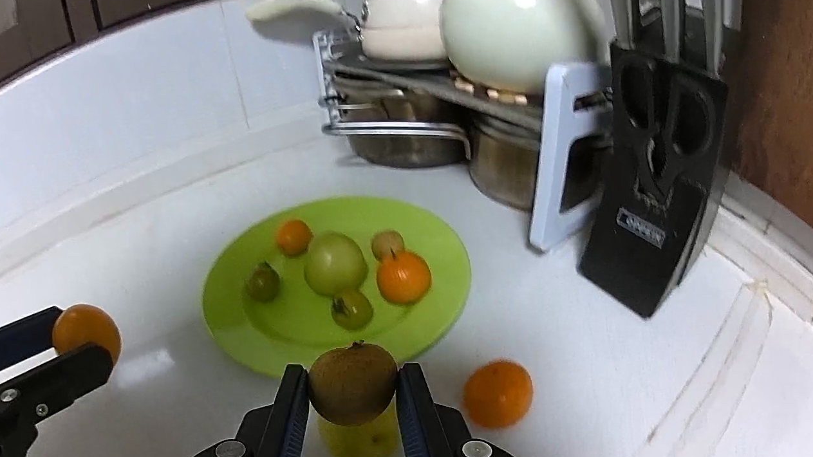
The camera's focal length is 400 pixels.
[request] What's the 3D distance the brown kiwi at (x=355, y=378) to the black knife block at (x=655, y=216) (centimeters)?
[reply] 25.7
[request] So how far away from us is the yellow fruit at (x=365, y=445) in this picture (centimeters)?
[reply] 18.7
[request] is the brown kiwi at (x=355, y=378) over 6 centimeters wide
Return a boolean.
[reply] false
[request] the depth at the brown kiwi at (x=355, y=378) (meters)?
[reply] 0.110
